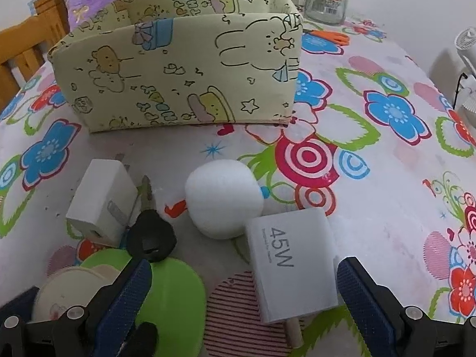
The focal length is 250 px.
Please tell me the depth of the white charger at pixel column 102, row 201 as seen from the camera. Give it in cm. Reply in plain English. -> In this image, the depth of the white charger at pixel column 102, row 201 is roughly 13.0 cm.
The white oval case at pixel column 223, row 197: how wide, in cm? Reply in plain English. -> The width of the white oval case at pixel column 223, row 197 is 4.6 cm.
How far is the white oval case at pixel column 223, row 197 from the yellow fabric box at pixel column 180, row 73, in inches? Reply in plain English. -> Going straight from the white oval case at pixel column 223, row 197 to the yellow fabric box at pixel column 180, row 73 covers 3.6 in.
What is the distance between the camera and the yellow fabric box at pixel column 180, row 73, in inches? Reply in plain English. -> Relative to the camera, the yellow fabric box at pixel column 180, row 73 sits at a depth of 6.3 in.
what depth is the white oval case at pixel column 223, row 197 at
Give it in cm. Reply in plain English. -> In camera coordinates, the white oval case at pixel column 223, row 197 has a depth of 15.2 cm.
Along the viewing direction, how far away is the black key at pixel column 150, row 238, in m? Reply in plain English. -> The black key at pixel column 150, row 238 appears at a camera distance of 0.143 m.
